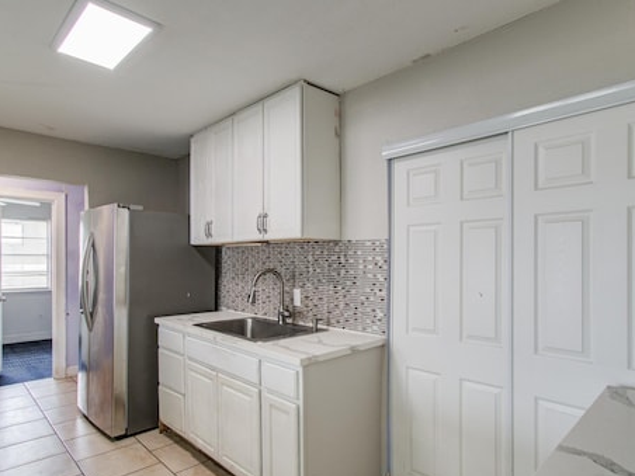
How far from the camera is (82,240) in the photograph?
137 inches

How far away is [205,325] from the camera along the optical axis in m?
2.89

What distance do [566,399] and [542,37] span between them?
1.50m

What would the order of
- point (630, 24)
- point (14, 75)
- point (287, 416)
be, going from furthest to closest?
point (14, 75) → point (287, 416) → point (630, 24)

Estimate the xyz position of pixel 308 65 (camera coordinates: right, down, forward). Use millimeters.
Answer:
(-44, -926, 2267)

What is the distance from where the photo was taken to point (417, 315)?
209 cm

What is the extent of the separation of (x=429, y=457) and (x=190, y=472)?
1.46 m

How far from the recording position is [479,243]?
6.15 ft

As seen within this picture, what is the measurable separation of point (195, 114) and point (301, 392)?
2.15m

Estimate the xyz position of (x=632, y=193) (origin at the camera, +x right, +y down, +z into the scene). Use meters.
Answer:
(1.13, -0.16, 1.43)

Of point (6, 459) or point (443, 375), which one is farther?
point (6, 459)

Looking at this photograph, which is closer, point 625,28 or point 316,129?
point 625,28

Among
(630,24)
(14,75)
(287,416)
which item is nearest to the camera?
(630,24)

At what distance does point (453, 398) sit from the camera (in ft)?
6.31

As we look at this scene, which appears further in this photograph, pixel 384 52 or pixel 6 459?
pixel 6 459

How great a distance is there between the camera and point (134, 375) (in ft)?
9.99

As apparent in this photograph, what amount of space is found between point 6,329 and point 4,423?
12.1 ft

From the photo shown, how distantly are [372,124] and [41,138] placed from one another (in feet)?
9.54

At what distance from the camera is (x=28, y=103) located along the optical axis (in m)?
2.89

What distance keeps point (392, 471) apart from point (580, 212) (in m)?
1.62

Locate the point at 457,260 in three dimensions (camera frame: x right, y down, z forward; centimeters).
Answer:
(68, 11, 196)

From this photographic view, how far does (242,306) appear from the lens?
3376mm

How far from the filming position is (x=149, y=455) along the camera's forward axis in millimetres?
2706
